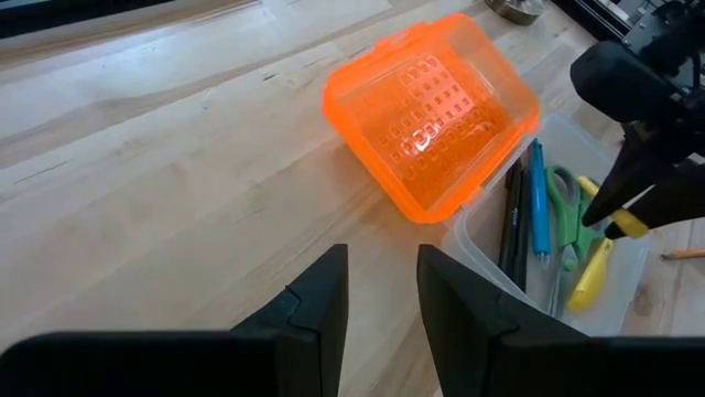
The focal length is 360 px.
**Question:** What is the distance between the lid at [430, 110] and pixel [577, 283], measured point to point, in centimetres?
**Answer:** They're about 19.8 centimeters apart.

**Question:** Estimate how far from the lens the blue pen at [539, 199] is. Use centimetres.
**Answer:** About 31.8 centimeters from the camera.

**Question:** Figure out the depth difference between pixel [524, 21] and the closer pixel [572, 250]
Use centimetres.
**Answer:** About 19.7 centimeters.

**Question:** Which is nearer to the camera, would you say: the lid at [430, 110] or pixel [572, 74]?
**Answer:** Pixel [572, 74], it seems.

**Question:** distance camera pixel [65, 300]
Use centimetres.
**Answer:** I'd say 18.5 centimeters.

